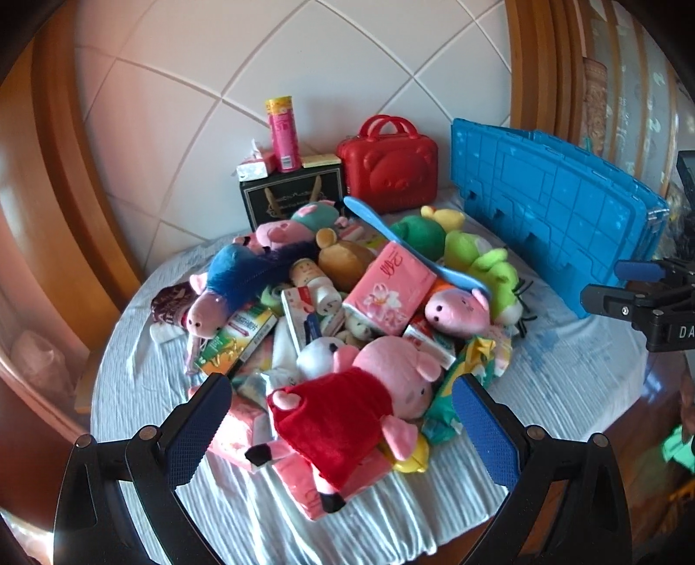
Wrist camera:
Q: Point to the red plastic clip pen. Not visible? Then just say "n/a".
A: n/a
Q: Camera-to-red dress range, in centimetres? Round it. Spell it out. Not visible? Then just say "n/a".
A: twenty-four centimetres
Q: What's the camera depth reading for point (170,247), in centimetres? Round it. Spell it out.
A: seventy-seven centimetres
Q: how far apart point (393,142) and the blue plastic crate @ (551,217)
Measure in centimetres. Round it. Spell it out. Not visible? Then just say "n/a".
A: forty-five centimetres
